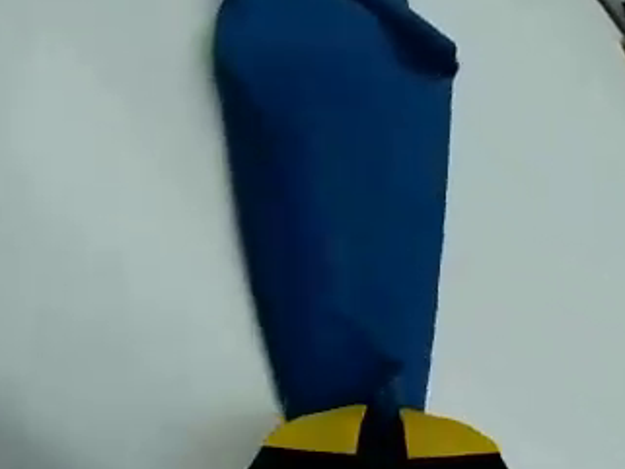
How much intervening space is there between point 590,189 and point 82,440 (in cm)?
31.8

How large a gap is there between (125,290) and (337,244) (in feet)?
0.215

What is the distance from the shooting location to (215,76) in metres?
0.135

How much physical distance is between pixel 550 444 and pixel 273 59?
0.206 metres

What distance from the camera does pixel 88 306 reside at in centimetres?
9.6

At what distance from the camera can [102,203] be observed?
0.346 feet

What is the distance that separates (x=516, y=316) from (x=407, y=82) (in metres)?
0.117

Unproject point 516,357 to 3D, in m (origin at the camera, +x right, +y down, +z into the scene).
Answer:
(0.088, 0.055, 0.158)

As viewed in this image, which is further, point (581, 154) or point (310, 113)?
point (581, 154)

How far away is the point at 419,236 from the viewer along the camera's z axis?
14.9 cm

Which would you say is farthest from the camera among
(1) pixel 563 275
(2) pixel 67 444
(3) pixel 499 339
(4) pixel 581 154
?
(4) pixel 581 154

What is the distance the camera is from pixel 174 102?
125mm

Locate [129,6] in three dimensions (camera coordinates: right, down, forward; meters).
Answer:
(-0.072, -0.083, 0.126)

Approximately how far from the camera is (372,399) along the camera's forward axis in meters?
0.116

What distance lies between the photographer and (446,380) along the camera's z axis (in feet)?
0.451

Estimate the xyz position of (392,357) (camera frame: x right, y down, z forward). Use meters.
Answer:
(0.025, 0.039, 0.125)

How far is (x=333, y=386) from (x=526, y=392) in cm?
10.0

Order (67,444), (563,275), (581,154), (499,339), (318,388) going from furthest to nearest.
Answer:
(581,154), (563,275), (499,339), (318,388), (67,444)

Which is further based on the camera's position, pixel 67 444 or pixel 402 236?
pixel 402 236

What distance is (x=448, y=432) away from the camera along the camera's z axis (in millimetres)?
89

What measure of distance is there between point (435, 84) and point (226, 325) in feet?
0.475

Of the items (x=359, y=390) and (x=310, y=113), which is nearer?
(x=359, y=390)

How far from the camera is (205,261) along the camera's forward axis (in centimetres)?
11.5
